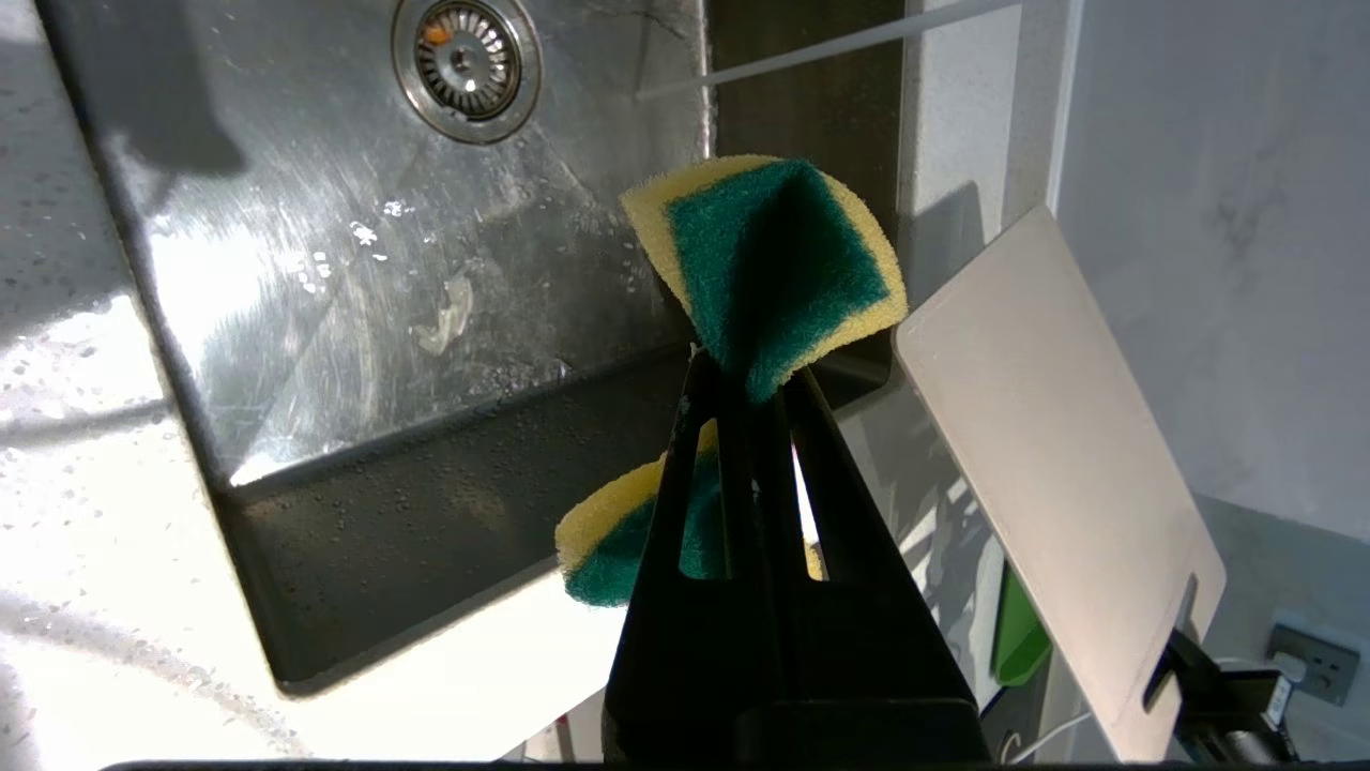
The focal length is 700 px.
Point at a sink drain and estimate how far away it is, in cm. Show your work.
Location: (468, 60)
Opposite edges: (396, 71), (539, 71)
Apparent span = 539 - 396 = 143 px
Actual span ≈ 11.0 cm
Distance = focal length * actual span / apparent span = 700 * 11.0 / 143 = 53.8 cm
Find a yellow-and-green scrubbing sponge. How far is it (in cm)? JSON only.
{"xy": [767, 247], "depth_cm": 12.0}
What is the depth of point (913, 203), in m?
0.562
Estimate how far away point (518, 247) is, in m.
0.565
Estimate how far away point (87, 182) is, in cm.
22.7
